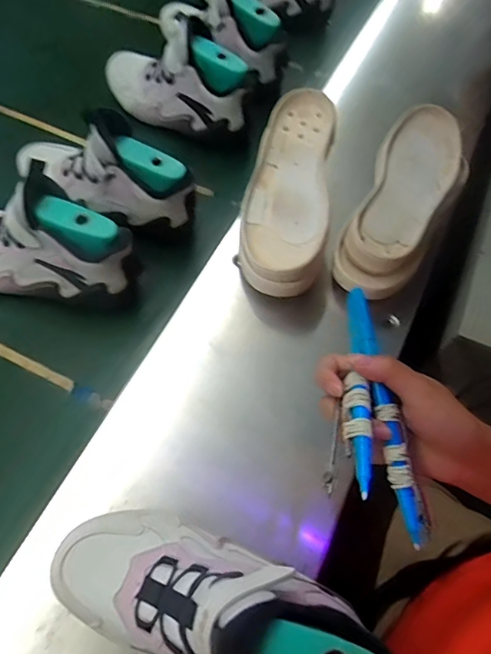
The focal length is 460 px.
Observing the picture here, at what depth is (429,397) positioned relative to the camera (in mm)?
289

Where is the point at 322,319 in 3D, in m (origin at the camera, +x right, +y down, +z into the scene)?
(0.087, -0.008, 0.519)

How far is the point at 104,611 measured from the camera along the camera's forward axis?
322 mm

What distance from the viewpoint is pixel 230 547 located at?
356 millimetres

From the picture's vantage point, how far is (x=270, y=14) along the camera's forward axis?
0.61 meters

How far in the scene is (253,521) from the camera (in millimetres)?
404

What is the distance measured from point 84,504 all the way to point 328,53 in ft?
2.65

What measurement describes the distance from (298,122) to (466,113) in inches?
21.27

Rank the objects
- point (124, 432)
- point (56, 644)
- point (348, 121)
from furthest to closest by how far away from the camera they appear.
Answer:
1. point (348, 121)
2. point (124, 432)
3. point (56, 644)

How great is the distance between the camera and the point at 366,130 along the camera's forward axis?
0.71 meters

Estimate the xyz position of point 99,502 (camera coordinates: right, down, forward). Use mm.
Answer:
(-130, 157, 405)

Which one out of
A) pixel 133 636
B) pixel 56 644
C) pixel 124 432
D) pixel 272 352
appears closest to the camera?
pixel 133 636

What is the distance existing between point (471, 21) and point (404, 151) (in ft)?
2.22

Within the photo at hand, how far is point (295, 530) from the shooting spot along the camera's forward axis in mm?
400

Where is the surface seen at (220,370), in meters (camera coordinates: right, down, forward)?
(-0.025, 0.045, 0.463)

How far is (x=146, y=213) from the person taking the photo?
530 mm

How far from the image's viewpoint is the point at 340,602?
0.31 metres

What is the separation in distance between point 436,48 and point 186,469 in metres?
1.23

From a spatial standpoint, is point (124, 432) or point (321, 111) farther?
point (321, 111)

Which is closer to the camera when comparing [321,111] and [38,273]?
[38,273]

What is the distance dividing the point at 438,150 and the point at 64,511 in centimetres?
55.4

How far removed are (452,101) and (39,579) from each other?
990 mm
